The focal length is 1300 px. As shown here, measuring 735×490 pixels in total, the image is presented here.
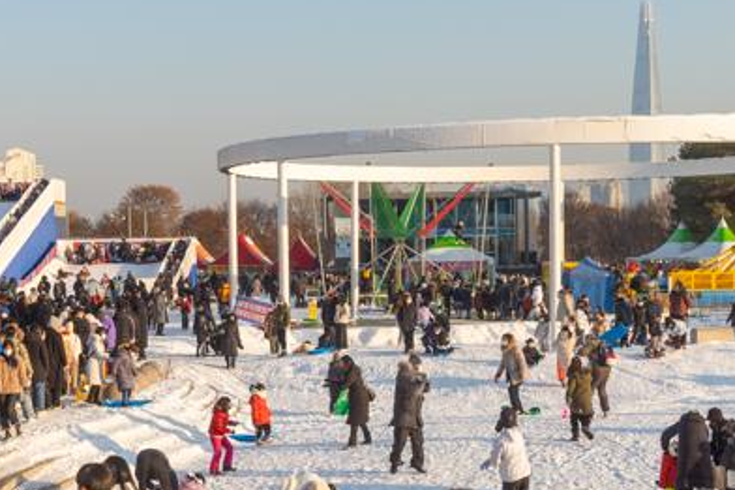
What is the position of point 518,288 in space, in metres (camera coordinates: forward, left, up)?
(32.84, -3.80, -1.10)

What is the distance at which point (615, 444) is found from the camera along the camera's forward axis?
17.6 meters

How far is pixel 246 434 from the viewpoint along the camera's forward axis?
19.6 metres

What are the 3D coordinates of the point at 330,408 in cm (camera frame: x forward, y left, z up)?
(2065, 59, -261)

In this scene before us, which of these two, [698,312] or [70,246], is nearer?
[698,312]

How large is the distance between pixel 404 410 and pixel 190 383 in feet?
25.3

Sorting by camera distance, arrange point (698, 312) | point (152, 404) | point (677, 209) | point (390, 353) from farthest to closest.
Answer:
point (677, 209), point (698, 312), point (390, 353), point (152, 404)

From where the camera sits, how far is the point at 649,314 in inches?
975

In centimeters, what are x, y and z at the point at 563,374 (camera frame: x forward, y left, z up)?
(2101, -316, -210)

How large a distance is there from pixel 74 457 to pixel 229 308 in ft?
37.8

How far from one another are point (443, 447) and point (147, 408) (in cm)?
540

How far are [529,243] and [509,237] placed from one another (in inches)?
61.4

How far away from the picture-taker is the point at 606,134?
2562 cm

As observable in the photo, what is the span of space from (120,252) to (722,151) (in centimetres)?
2573

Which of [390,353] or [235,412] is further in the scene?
[390,353]

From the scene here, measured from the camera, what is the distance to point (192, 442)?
764 inches

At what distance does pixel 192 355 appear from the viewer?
26861mm

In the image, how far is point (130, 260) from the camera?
4581 cm

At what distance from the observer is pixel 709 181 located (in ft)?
172

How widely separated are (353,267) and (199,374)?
13238 mm

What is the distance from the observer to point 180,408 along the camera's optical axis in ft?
69.7

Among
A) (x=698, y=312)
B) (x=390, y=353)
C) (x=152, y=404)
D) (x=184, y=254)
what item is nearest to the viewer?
(x=152, y=404)

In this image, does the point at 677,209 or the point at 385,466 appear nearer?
the point at 385,466
